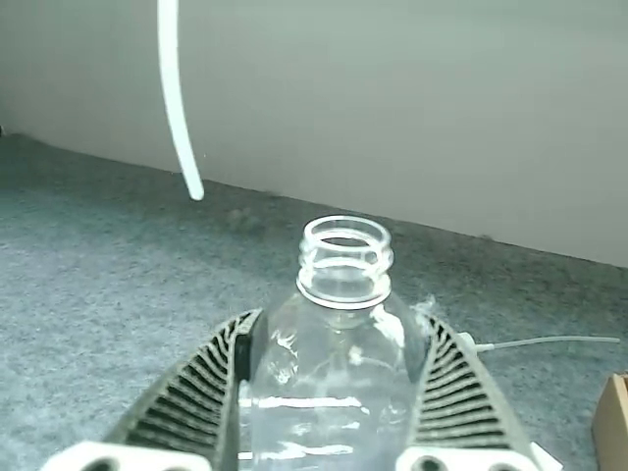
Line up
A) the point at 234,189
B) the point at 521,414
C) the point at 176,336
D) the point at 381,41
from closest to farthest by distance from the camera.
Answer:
the point at 521,414
the point at 176,336
the point at 381,41
the point at 234,189

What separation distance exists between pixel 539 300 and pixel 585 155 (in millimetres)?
141

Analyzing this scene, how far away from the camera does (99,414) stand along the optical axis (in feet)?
0.847

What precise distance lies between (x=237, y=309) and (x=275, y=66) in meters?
0.268

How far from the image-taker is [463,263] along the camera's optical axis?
42.3 cm

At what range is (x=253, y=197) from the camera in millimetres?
531

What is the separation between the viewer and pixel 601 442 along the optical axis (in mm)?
244

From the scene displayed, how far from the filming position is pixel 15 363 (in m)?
0.288

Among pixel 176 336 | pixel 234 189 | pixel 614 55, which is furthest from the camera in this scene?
pixel 234 189

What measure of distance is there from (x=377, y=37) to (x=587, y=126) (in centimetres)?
20.5

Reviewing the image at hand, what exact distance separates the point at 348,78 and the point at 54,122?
1.452ft

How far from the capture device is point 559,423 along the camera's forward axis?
0.269m

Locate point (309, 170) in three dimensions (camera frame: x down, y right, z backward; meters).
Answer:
(-0.076, -0.018, -0.511)

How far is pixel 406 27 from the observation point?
1.336 ft

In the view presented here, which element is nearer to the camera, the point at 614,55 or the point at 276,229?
the point at 614,55

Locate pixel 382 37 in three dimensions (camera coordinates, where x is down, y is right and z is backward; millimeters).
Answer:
(-187, 54, -419)

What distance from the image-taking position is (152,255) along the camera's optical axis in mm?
410

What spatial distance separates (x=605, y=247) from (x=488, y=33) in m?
0.233

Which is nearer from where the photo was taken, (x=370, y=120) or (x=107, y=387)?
(x=107, y=387)

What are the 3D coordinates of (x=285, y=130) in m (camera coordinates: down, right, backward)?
(-0.120, -0.045, -0.499)

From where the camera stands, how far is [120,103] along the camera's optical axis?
568 mm

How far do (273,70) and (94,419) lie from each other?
0.364 m

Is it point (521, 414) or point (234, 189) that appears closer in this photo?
point (521, 414)
